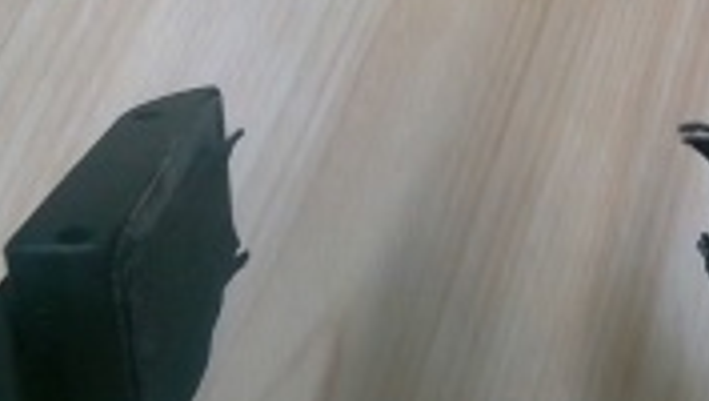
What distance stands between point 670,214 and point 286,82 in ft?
0.210

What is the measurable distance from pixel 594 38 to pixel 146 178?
3.27 inches

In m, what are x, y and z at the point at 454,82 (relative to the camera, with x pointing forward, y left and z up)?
(0.138, -0.016, 0.019)

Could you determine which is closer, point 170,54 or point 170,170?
point 170,170

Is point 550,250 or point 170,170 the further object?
point 550,250

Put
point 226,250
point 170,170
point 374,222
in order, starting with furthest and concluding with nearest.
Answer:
point 374,222 > point 226,250 > point 170,170

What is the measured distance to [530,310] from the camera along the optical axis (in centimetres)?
12.2

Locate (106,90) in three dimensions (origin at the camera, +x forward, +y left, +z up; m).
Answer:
(0.148, 0.041, 0.019)

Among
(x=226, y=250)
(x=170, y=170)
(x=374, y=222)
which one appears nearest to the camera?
(x=170, y=170)

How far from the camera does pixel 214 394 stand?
0.410 feet

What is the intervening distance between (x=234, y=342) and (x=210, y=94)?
4.1 cm

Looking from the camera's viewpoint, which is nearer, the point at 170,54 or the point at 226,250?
the point at 226,250

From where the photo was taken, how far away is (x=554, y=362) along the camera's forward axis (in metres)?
0.119

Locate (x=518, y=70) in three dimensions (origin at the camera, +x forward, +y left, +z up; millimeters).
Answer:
(138, -26, 21)

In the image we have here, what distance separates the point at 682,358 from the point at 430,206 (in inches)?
1.65

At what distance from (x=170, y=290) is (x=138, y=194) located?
1.0cm

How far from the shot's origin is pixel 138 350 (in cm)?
7.7

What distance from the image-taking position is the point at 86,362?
7.6 centimetres

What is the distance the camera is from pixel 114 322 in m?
0.075

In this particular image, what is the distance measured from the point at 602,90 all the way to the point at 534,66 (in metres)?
0.012

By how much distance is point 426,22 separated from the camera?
0.144 metres

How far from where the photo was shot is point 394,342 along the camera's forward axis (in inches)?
4.87

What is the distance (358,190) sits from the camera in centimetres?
13.4
